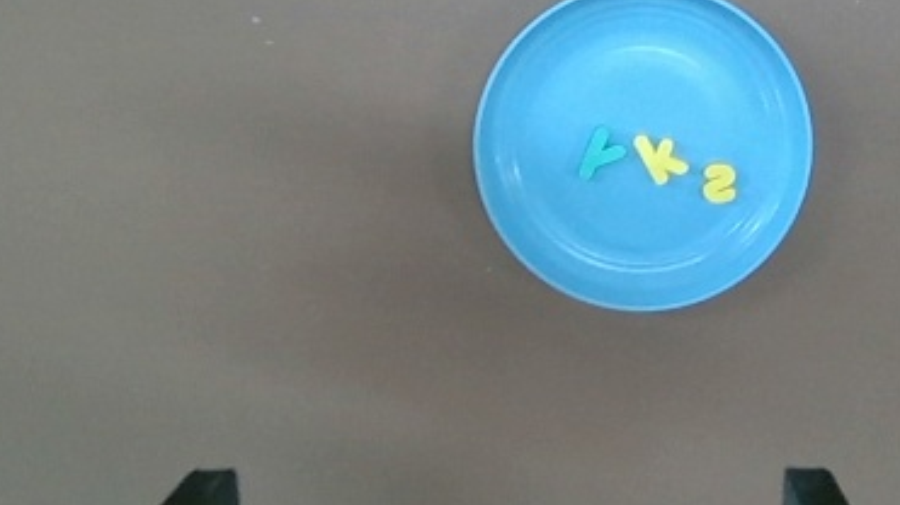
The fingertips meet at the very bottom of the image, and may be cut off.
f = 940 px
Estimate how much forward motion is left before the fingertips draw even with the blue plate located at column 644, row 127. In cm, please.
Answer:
About 41.1 centimeters
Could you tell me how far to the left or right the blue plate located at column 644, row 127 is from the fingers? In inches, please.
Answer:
Right 2.1 inches
